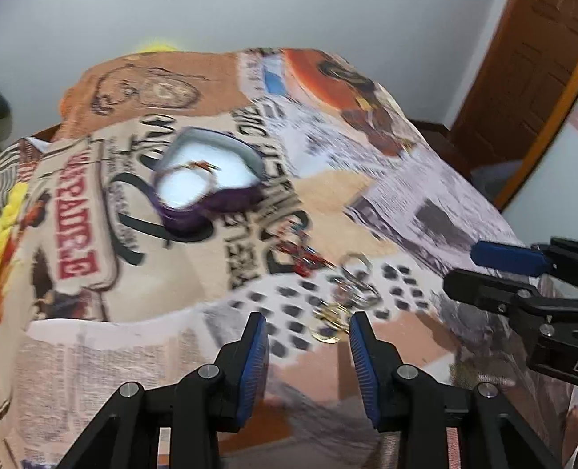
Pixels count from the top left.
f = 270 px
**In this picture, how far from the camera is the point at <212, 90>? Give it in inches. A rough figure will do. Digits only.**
20

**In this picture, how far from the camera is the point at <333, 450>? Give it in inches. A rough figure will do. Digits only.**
4

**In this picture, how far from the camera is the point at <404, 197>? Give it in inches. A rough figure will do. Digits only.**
11

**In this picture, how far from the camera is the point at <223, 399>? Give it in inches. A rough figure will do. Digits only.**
3

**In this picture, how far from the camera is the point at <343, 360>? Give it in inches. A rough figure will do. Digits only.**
6

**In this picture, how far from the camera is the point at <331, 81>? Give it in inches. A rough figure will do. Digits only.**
23

